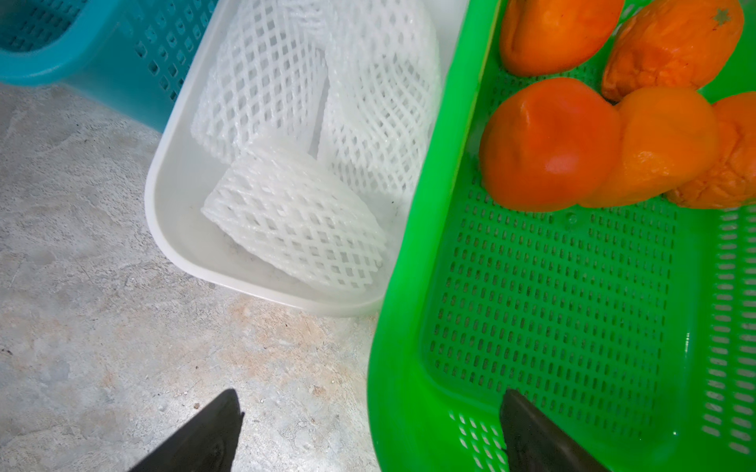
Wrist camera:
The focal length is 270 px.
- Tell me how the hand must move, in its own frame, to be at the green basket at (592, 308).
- right 0.173 metres, down 0.042 metres, forward 0.103 metres
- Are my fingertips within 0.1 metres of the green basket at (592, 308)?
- nope
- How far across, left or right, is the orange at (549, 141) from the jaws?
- right 0.104 metres
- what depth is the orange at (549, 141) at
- ~0.152 metres
